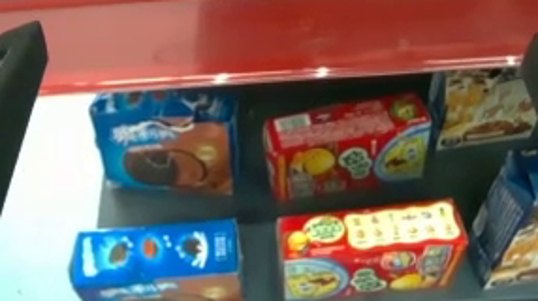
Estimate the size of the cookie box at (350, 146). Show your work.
Physical size ≈ 14.3 cm
Edges: (268, 160), (430, 134)
Apparent size = √((430 - 268)² + (160 - 134)²) = 164 px
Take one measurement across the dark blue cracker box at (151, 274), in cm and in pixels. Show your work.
Physical size ≈ 12.7 cm
Edges: (72, 281), (237, 268)
Apparent size = √((237 - 72)² + (281 - 268)²) = 166 px
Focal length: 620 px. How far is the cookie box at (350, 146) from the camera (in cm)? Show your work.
Distance = focal length × physical size / apparent size = 620 × 14.3 / 164 = 54.1 cm
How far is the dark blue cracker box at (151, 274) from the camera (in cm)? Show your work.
Distance = focal length × physical size / apparent size = 620 × 12.7 / 166 = 47.4 cm
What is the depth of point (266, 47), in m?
0.230
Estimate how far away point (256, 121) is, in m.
0.589
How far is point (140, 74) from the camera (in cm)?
23.4
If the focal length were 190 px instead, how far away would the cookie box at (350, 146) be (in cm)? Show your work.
Distance = focal length × physical size / apparent size = 190 × 14.3 / 164 = 16.6 cm
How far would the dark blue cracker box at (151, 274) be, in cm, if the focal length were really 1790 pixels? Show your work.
Distance = focal length × physical size / apparent size = 1790 × 12.7 / 166 = 136.9 cm
